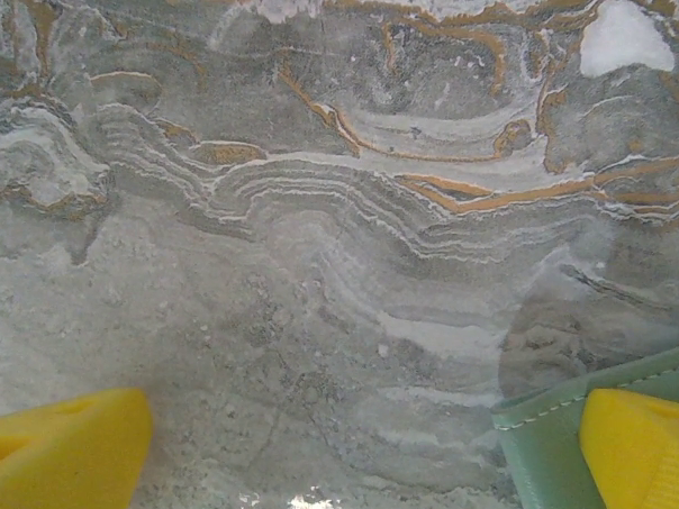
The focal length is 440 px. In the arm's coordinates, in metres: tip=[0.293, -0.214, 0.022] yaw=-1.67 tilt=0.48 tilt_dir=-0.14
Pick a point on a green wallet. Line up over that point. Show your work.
Green wallet: pixel (539, 421)
Spot straight below the gripper: (366, 402)
Offset right in the picture ≈ 0.037 m
Offset up in the picture ≈ -0.002 m
Picture right, in the arm's axes = (cos(yaw), sin(yaw)) = (cos(-1.67), sin(-1.67)) = (-0.099, -0.995)
Picture up, in the arm's axes = (-sin(yaw), cos(yaw)) = (0.995, -0.099)
Move = offset right * picture right + offset up * picture up = 0.037 * (-0.099, -0.995) + (-0.002) * (0.995, -0.099) = (-0.006, -0.037) m
Goal = tip + move = (0.293, -0.214) + (-0.006, -0.037) = (0.287, -0.251) m
Distance to move = sqrt((-0.006)^2 + (-0.037)^2) = 0.037 m
Lined up before moving (within 0.02 m)? 0.037 >= 0.02, so no
